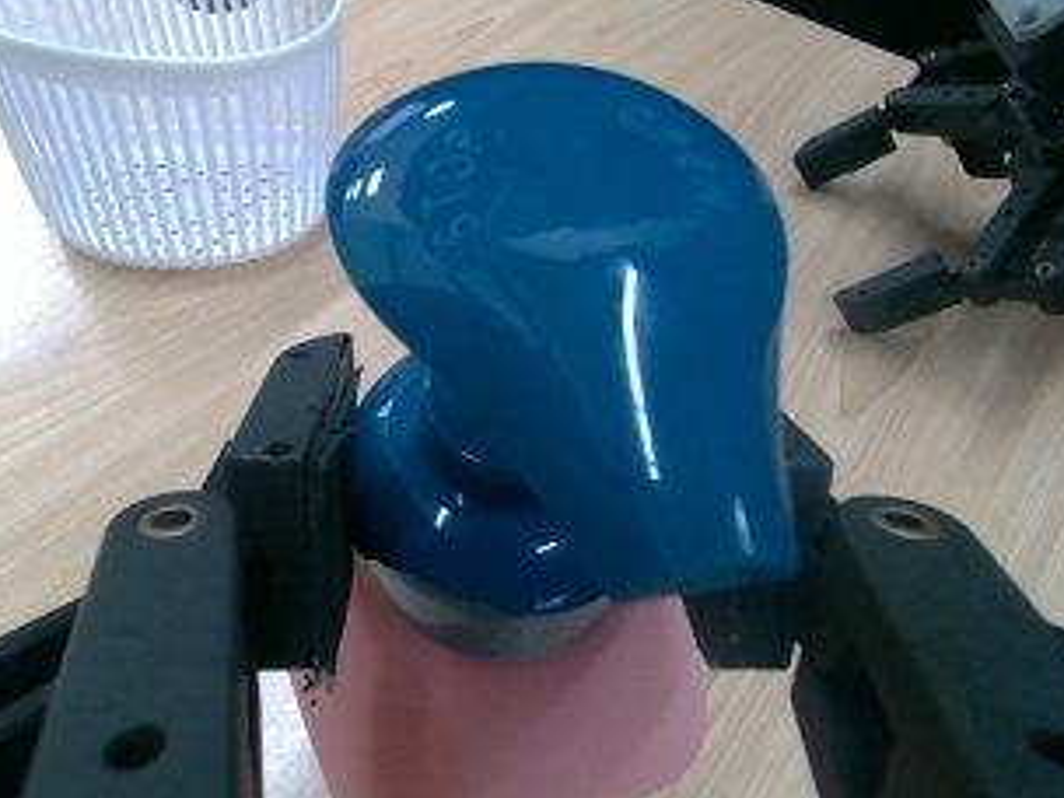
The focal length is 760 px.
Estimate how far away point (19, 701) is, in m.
0.068
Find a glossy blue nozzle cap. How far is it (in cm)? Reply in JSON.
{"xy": [558, 225], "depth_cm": 6.3}
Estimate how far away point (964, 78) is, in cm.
31.8
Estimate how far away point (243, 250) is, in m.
0.298
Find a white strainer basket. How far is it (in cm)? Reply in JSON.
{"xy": [162, 89], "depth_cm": 23.5}
